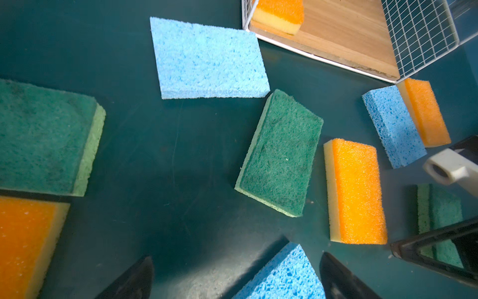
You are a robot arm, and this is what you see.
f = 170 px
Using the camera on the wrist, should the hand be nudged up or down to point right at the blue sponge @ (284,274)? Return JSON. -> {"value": "down"}
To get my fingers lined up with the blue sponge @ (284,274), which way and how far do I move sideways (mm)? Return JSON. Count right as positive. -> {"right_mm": 43}
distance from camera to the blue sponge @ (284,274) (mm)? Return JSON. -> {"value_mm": 151}
